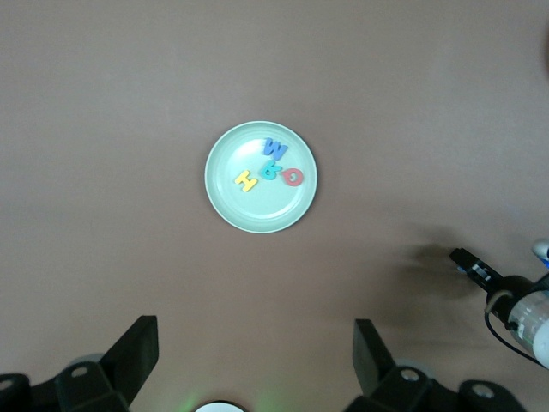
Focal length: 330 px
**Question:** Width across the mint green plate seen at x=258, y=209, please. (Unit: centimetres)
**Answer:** 20.2

